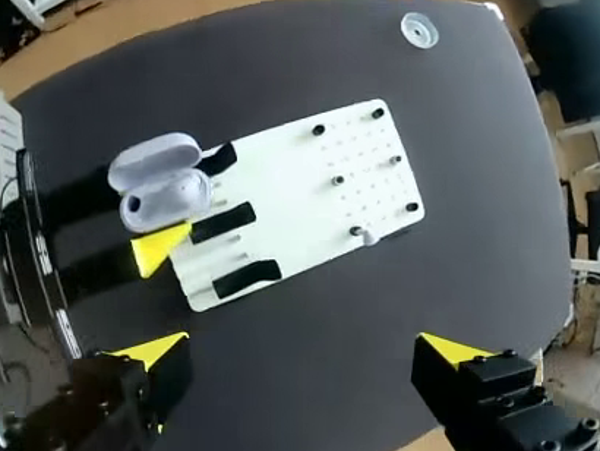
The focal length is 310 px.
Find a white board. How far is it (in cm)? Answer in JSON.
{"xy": [287, 167], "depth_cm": 32.6}
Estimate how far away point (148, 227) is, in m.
0.137
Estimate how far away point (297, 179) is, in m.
0.329
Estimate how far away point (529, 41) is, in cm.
109.8
